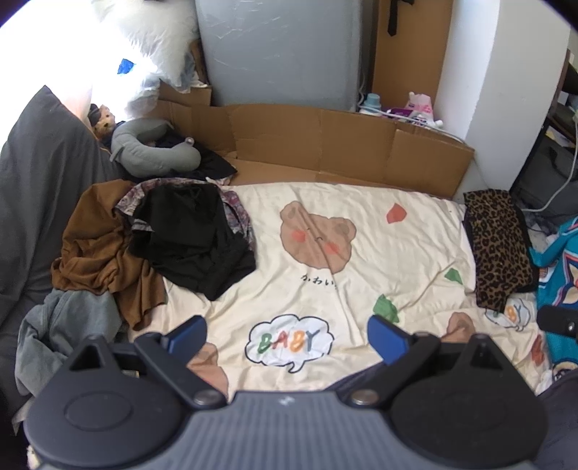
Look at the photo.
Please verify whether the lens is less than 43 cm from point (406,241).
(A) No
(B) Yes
(A)
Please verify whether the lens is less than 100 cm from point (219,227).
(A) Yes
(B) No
(A)
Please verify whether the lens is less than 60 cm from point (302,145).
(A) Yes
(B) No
(B)
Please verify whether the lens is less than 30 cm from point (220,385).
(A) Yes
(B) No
(B)
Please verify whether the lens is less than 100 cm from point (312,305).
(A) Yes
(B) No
(A)
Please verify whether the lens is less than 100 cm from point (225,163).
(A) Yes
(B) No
(A)
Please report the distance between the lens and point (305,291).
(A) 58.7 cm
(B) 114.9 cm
(A)
